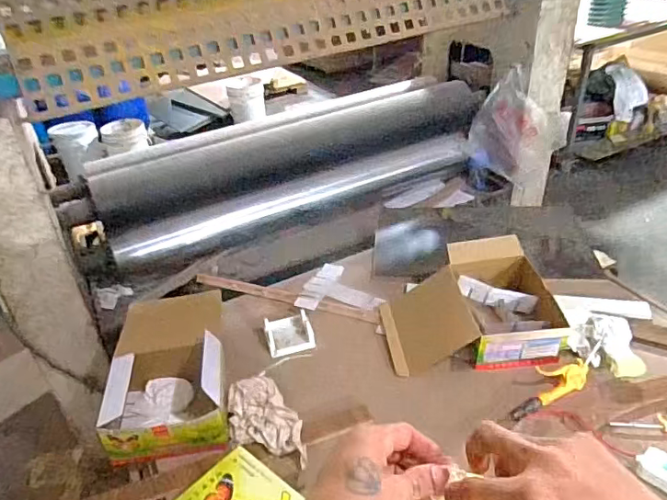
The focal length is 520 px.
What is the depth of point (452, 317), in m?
1.124
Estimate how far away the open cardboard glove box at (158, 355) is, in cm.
112.7
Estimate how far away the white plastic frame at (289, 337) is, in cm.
125.8
